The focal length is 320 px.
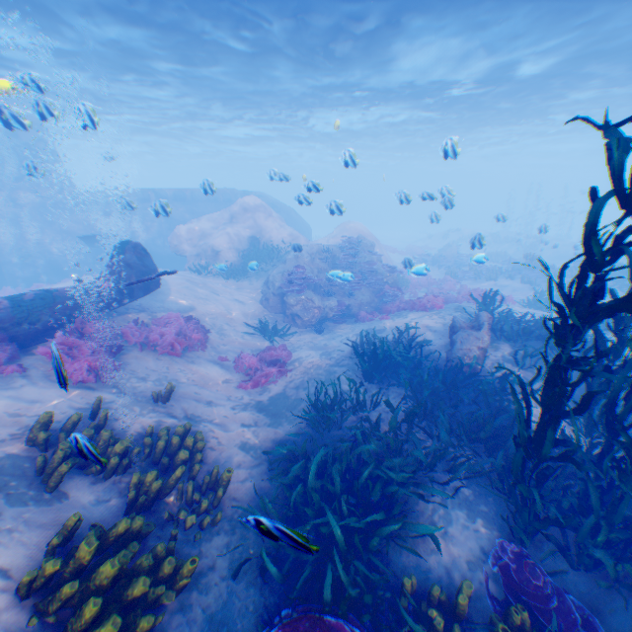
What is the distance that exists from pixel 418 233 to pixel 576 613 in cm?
5948

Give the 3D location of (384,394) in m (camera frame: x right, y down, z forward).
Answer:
(1.90, 2.18, 8.77)

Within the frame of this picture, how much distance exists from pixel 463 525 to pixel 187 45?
2144cm

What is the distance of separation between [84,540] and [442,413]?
6692mm

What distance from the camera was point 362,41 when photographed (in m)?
15.1

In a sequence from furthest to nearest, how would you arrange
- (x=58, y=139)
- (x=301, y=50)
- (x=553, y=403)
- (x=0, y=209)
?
(x=58, y=139)
(x=0, y=209)
(x=301, y=50)
(x=553, y=403)

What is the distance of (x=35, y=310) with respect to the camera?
7688mm

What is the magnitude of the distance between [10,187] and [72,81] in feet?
26.4

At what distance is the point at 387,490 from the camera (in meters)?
5.43

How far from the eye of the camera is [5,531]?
3705mm

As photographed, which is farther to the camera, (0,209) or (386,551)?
(0,209)

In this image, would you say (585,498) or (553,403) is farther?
(585,498)

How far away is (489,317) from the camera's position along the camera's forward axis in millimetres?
10078

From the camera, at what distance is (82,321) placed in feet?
28.4

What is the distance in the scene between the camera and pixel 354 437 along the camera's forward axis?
6805 mm

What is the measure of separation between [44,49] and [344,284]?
62.4 ft

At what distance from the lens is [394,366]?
9.84 m

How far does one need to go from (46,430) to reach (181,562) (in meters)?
2.95

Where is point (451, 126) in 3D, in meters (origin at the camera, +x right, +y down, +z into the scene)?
(13.87, -19.32, 32.28)

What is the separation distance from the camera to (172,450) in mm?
5965

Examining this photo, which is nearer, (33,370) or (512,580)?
(512,580)

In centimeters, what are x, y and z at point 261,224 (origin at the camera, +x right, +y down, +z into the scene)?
(-378, -631, 2181)

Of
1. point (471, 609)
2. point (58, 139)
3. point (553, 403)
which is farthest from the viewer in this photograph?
point (58, 139)
